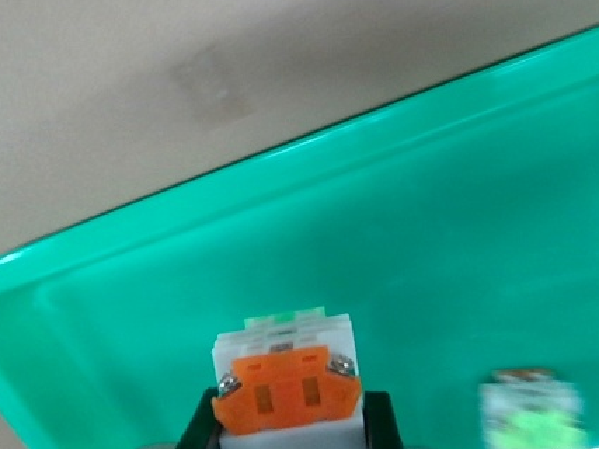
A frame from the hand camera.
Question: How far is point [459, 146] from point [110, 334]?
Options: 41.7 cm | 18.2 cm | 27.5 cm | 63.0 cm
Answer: 18.2 cm

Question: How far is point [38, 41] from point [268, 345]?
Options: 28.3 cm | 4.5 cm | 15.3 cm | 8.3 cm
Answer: 15.3 cm

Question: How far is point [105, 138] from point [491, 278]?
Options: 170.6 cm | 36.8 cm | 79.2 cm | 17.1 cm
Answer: 17.1 cm

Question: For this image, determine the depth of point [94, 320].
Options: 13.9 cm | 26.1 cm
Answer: 26.1 cm

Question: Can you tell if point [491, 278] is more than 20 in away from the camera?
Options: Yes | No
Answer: No

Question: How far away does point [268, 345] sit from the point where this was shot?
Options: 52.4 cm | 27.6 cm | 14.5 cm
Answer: 14.5 cm

